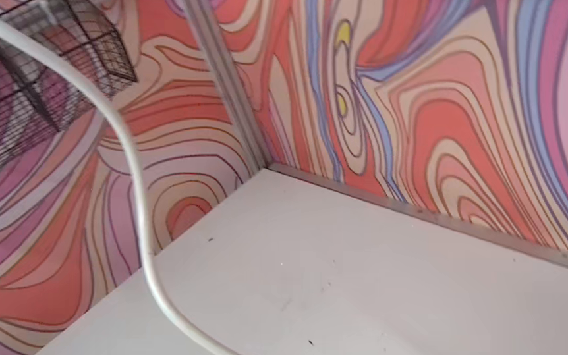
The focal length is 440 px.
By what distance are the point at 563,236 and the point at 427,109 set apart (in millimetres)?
223

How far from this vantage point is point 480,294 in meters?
0.48

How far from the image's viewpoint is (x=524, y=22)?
43.4cm

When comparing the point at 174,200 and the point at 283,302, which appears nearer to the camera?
the point at 283,302

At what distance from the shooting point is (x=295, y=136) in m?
0.83

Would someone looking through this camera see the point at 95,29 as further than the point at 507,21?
Yes

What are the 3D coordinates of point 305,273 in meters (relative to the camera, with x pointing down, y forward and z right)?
(0.126, 0.609, 0.032)

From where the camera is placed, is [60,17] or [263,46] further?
[263,46]

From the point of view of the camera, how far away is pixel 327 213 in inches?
27.73

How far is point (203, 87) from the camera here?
2.800ft

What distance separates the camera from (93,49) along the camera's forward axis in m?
0.70

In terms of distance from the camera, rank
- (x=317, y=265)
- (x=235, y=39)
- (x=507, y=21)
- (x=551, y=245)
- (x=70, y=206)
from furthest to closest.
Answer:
(x=235, y=39) → (x=70, y=206) → (x=317, y=265) → (x=551, y=245) → (x=507, y=21)

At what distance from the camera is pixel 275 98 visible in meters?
0.81

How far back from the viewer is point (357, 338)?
0.49m

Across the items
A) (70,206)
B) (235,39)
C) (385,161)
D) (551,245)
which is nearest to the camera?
(551,245)

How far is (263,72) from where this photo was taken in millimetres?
800

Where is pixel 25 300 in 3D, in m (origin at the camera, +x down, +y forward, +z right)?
(0.187, 0.729, -0.407)

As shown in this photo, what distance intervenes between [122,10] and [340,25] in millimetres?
362

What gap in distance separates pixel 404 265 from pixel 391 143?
18.0 cm

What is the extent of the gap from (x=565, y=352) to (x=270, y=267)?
38.9 centimetres

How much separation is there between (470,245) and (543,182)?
0.11 m

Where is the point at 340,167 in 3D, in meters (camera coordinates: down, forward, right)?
(-0.013, 0.768, 0.102)

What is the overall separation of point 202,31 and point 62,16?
0.22m
